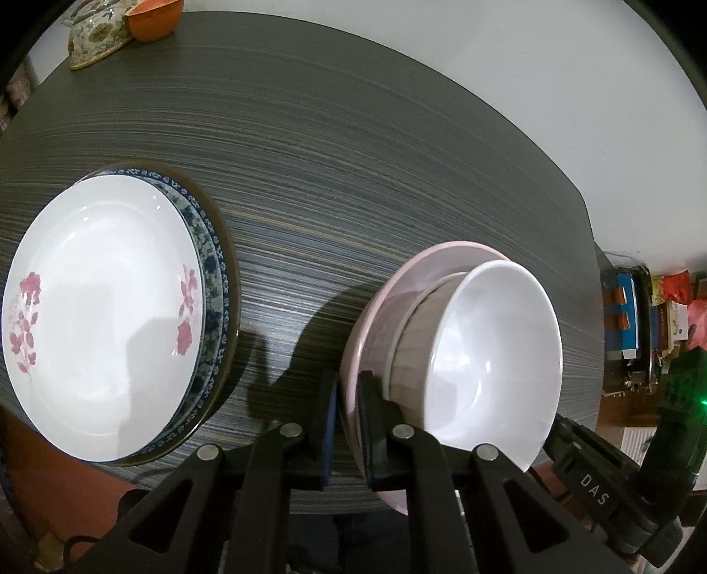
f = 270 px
Quick one: depth of the white bowl at <495, 362> in m? Answer: In this image, the depth of the white bowl at <495, 362> is roughly 0.156 meters.
Quick one: depth of the dark striped table at <354, 177> in m? Answer: In this image, the depth of the dark striped table at <354, 177> is roughly 0.200 meters.
Quick one: depth of the spot at <252, 310> in m? Answer: In this image, the depth of the spot at <252, 310> is roughly 0.159 meters.
Quick one: depth of the spot at <264, 428> in m? Answer: In this image, the depth of the spot at <264, 428> is roughly 0.151 meters.
